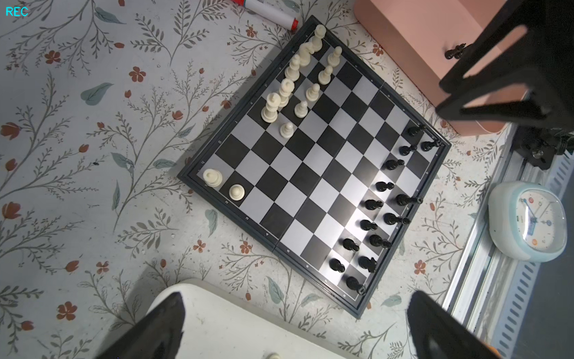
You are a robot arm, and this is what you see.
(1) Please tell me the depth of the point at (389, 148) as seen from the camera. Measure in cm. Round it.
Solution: about 29 centimeters
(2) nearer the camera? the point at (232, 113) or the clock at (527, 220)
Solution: the point at (232, 113)
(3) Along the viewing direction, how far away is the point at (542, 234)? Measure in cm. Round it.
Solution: about 30 centimeters
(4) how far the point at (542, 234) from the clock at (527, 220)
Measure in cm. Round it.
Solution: about 3 centimeters
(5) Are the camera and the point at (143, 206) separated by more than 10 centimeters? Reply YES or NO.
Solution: YES
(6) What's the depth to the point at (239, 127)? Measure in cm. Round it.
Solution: about 26 centimeters
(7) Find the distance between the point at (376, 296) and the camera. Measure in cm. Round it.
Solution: about 29 centimeters
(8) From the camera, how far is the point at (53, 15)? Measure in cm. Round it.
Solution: about 25 centimeters
